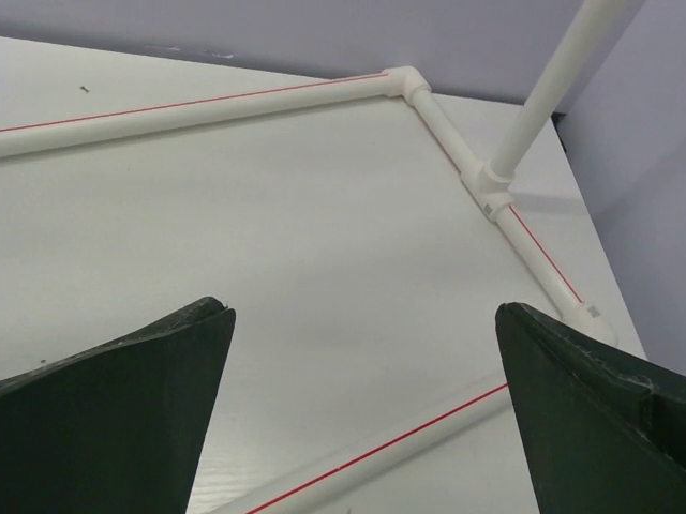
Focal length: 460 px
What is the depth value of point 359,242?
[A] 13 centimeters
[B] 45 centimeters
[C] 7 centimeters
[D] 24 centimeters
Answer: [B]
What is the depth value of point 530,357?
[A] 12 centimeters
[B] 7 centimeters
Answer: [A]
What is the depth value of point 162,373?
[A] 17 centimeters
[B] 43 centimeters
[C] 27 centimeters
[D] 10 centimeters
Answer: [D]
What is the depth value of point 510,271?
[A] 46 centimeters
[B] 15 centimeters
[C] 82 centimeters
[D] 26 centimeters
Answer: [A]
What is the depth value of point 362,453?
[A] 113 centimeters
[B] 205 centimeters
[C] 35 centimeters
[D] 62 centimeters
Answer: [C]
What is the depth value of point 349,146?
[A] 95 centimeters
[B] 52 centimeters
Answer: [B]
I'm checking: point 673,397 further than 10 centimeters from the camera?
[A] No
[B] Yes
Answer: [A]
